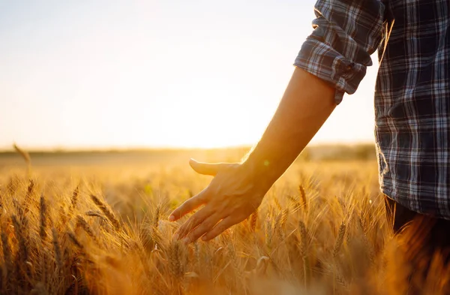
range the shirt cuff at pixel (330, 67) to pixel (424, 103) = 188 mm
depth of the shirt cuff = 1018 mm
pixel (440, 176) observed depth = 991 mm
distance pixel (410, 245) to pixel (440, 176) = 175 mm
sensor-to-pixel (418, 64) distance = 1031 mm
